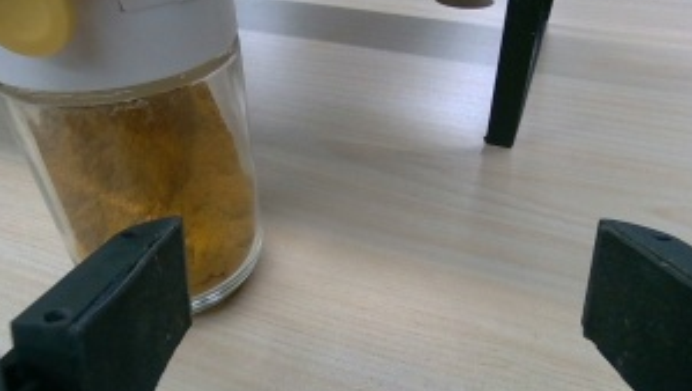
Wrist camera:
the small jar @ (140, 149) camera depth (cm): 10.8
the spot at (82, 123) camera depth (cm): 10.2
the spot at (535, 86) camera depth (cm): 27.6
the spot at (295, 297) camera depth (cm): 15.7
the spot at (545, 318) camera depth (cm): 15.2
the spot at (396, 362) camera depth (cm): 13.9
